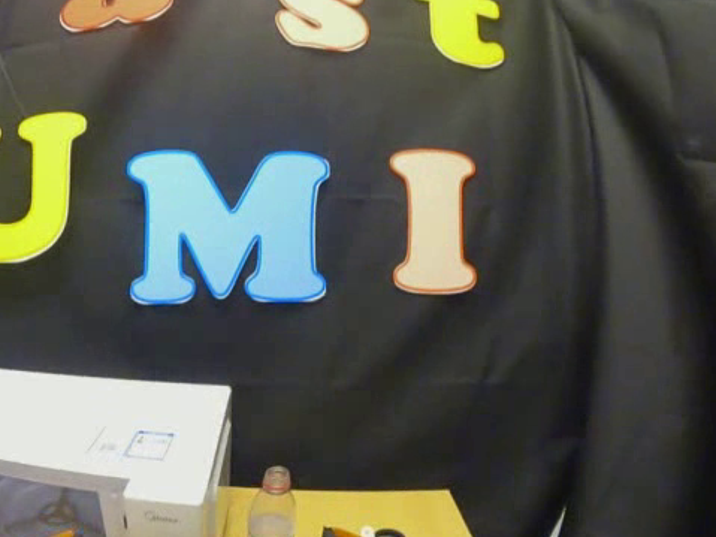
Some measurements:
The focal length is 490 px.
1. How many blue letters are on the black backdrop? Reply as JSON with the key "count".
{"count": 1}
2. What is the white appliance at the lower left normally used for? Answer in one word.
Heating
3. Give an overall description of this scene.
Large colourful cut-out letters are attached to a black fabric backdrop that hangs in folds on the right. Below it, a white appliance and a clear bottle stand at a yellowish surface, with part of an orange and black item visible at the bottom edge.
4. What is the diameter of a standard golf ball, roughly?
About 43 millimetres
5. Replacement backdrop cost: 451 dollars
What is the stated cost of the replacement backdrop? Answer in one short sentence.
The replacement backdrop costs 451 dollars.
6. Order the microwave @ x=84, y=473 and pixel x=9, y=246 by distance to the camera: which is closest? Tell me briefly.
Should be the microwave @ x=84, y=473.
